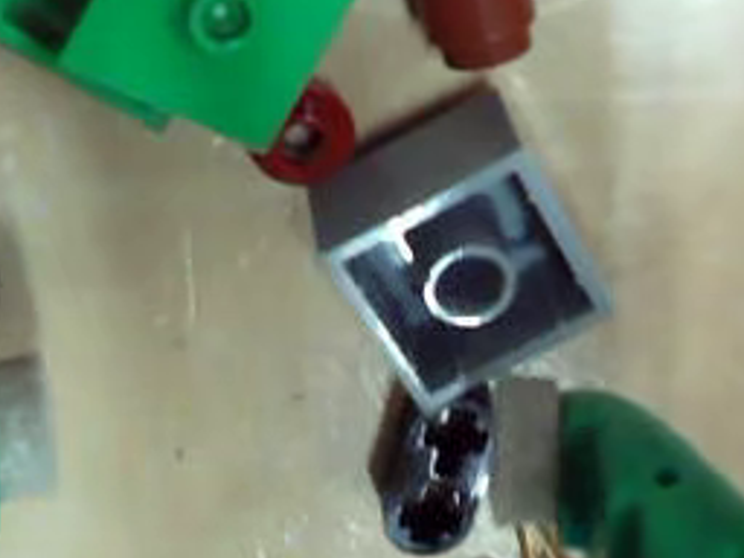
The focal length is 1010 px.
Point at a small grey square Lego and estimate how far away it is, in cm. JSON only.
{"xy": [446, 233], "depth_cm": 11.8}
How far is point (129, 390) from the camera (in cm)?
13.0
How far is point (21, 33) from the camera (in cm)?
10.3
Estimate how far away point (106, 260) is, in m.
0.123
